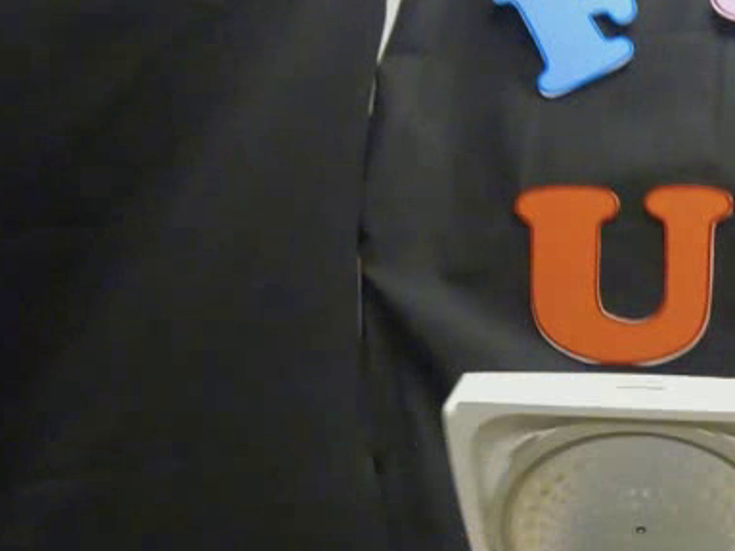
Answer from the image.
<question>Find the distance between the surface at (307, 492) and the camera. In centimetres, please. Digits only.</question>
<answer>91.9</answer>
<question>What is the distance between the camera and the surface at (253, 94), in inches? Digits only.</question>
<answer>35.0</answer>
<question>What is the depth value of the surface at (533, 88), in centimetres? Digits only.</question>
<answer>93.3</answer>
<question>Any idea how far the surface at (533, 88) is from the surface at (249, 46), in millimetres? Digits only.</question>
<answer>463</answer>
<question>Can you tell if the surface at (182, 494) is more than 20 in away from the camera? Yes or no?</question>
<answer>Yes.</answer>
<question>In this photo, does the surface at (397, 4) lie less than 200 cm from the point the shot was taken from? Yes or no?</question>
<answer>Yes.</answer>
